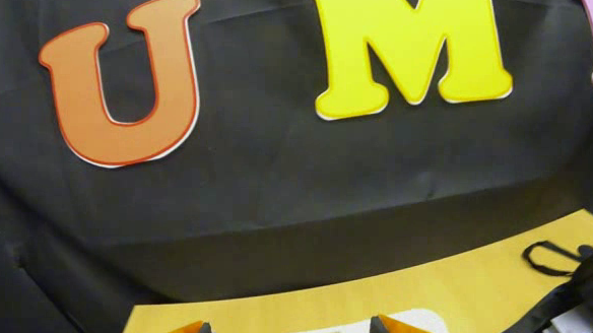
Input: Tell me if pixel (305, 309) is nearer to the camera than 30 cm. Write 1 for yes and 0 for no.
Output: 0
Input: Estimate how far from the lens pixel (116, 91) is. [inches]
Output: ~17.4 in
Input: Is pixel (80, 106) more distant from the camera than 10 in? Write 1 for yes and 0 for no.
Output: 1
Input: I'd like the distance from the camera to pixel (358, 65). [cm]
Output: ~46.2 cm
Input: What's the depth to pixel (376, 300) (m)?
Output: ~0.509 m
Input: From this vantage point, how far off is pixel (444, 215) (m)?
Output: ~0.544 m
